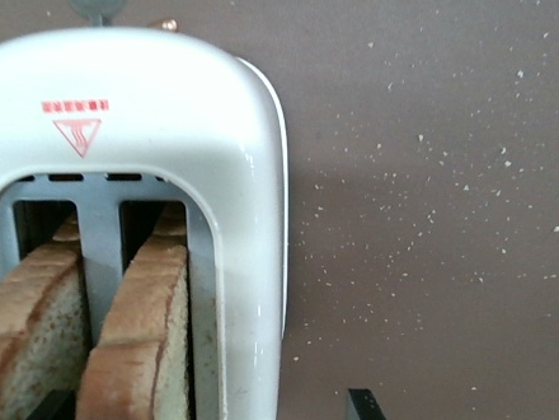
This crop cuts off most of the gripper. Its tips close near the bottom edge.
**Question:** Operator question: how far should I jog the arm left/right and up/down to center on the bread slice @ [19, 350]? Tell me briefly.
**Answer:** Shift it 0.055 m left and 0.025 m up.

**Question:** distance camera the bread slice @ [19, 350]
Tell me briefly.
**Answer:** Roughly 0.143 m.

